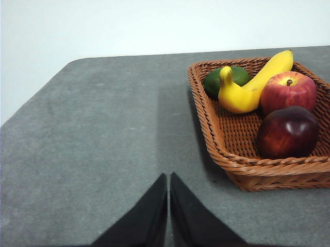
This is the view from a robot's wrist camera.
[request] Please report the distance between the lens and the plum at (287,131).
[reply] Close to 0.250 metres.
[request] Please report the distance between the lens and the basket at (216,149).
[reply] Close to 0.227 metres.
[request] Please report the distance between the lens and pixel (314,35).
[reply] Close to 0.701 metres.
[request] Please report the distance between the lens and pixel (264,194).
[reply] Close to 0.255 metres.
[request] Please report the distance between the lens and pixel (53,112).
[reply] Close to 0.431 metres.
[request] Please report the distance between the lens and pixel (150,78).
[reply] Close to 0.550 metres.
